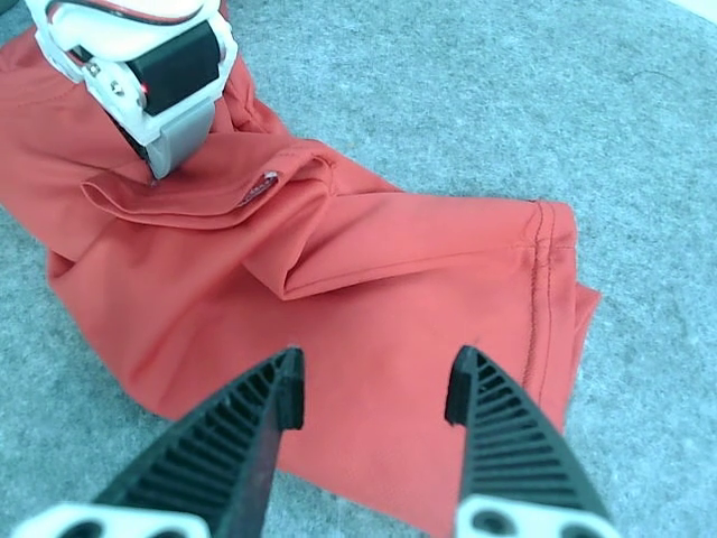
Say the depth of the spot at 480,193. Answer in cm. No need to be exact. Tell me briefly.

The camera is separated from the spot at 480,193 by 26 cm.

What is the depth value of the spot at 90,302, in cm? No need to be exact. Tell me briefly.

The depth of the spot at 90,302 is 20 cm.

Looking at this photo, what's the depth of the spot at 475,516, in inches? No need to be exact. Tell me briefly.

In this image, the depth of the spot at 475,516 is roughly 3 in.

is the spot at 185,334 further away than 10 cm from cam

yes

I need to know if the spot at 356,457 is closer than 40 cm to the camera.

yes

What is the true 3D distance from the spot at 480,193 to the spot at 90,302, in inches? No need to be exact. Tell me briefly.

The 3D distance between the spot at 480,193 and the spot at 90,302 comes to 7 in.

